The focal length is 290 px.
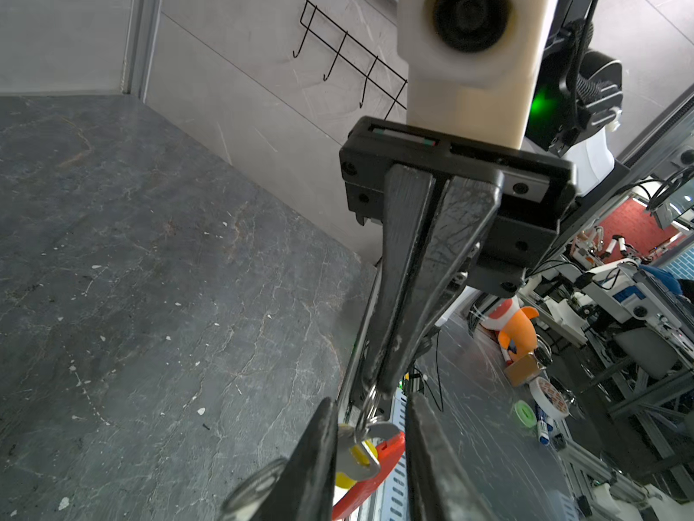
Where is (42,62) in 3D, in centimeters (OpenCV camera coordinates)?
(-55.2, -33.8, 56.9)

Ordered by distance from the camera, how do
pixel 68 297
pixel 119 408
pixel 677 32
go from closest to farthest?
pixel 119 408
pixel 68 297
pixel 677 32

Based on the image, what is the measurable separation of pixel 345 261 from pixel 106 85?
2.144ft

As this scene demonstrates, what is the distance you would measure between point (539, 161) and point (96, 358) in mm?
439

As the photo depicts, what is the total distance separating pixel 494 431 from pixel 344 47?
2.592ft

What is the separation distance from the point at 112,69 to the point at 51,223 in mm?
466

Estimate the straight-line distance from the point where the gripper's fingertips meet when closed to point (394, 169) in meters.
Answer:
0.087

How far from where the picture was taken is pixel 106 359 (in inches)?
13.65

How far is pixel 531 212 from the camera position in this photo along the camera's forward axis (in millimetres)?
126

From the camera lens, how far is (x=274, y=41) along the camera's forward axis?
0.635 m

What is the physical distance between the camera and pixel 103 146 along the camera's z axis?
0.558 metres

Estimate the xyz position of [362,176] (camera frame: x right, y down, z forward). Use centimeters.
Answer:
(0.8, -3.7, 13.4)

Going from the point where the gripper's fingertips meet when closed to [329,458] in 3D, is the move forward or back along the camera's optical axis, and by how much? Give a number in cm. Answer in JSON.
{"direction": "back", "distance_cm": 2.3}

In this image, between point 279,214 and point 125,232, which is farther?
point 279,214

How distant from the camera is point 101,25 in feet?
2.014

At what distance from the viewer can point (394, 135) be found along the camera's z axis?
0.433 feet

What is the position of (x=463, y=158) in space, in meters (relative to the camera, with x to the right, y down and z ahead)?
(0.050, -0.040, 0.117)

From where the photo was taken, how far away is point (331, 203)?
77.2 cm

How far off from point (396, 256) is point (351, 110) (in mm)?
625

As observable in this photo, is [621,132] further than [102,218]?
Yes

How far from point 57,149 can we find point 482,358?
36.05 inches

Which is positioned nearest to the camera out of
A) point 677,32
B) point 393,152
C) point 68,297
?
point 393,152

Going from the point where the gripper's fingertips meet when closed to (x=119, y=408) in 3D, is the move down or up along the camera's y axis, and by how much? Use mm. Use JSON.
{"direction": "down", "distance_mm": 93}

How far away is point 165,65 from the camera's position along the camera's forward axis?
2.372ft

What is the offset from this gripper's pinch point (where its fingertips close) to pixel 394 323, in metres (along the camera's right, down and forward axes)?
(0.011, -0.024, 0.017)

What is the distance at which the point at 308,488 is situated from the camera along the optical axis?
0.208 ft
